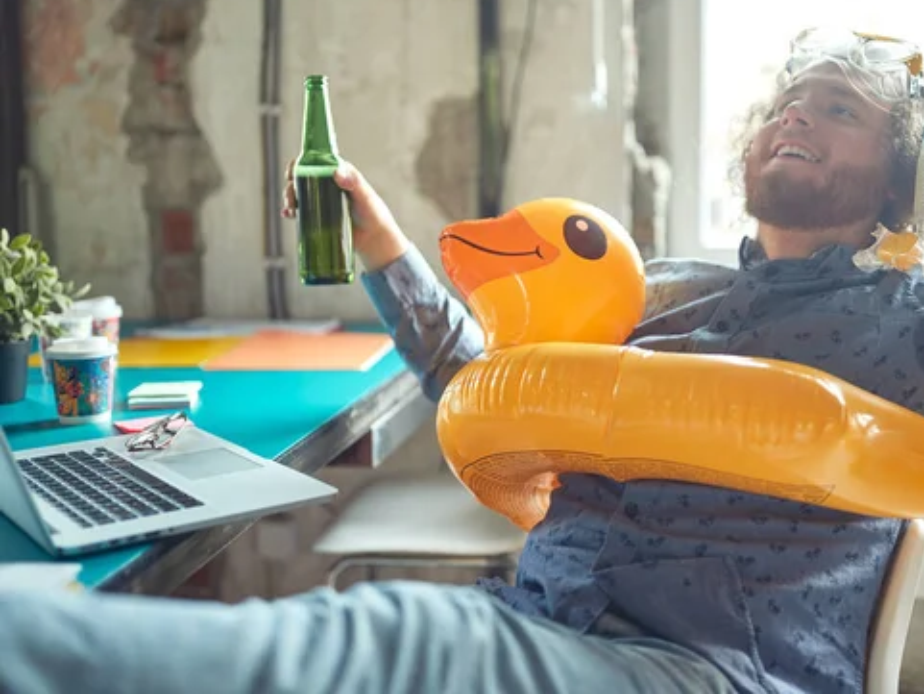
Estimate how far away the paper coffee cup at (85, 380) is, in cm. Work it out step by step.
Edges: (80, 338), (80, 423)
True size ≈ 11.3 cm
Size in the image = 423 − 338 = 85 px
Focal length ≈ 1070 px
Depth = focal length × true size / size in the image = 1070 × 11.3 / 85 = 142.2 cm
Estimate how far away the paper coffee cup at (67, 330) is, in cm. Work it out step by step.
Edges: (91, 314), (41, 369)
True size ≈ 11.5 cm
Size in the image = √((91 − 41)² + (369 − 314)²) = 74 px
Depth = focal length × true size / size in the image = 1070 × 11.5 / 74 = 166.3 cm
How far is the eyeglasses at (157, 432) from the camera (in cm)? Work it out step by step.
Edges: (128, 451), (188, 417)
True size ≈ 8.3 cm
Size in the image = √((188 − 128)² + (451 − 417)²) = 69 px
Depth = focal length × true size / size in the image = 1070 × 8.3 / 69 = 128.7 cm
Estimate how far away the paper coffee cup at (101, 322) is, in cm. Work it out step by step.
Edges: (72, 310), (122, 310)
True size ≈ 8.4 cm
Size in the image = 122 − 72 = 50 px
Depth = focal length × true size / size in the image = 1070 × 8.4 / 50 = 179.8 cm
